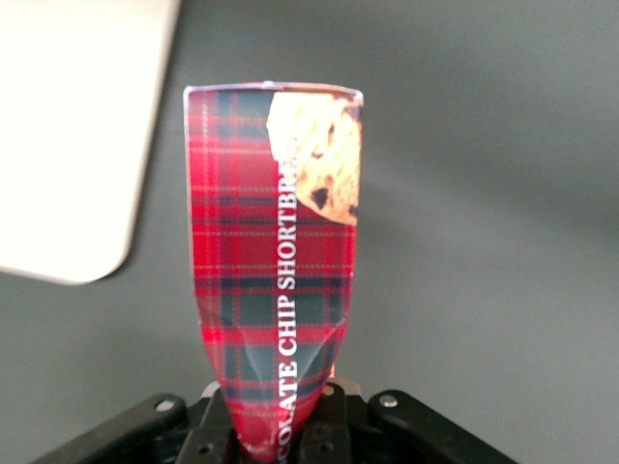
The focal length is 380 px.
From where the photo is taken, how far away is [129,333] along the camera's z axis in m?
0.28

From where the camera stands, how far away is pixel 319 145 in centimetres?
8.1

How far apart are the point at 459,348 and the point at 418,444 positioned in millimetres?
251

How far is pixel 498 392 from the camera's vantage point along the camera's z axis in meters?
0.33

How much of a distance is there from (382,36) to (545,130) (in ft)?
0.48

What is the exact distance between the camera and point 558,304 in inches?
12.66

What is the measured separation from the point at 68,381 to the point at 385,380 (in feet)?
0.82

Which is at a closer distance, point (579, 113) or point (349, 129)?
point (349, 129)

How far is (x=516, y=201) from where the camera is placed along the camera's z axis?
0.30m

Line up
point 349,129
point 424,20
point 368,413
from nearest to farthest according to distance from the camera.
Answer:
point 349,129 → point 368,413 → point 424,20

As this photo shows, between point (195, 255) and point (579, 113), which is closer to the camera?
point (195, 255)

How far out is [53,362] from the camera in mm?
278

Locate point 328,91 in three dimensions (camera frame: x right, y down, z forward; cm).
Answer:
(0.3, -3.1, 7.9)

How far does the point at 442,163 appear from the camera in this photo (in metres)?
0.29

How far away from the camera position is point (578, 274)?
31.8 cm

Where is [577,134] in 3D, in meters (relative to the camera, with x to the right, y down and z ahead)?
(0.210, -0.081, 0.295)

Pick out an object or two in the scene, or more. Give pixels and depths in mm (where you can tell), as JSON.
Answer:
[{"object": "tray", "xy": [68, 125]}, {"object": "carton", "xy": [275, 251], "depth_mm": 85}]
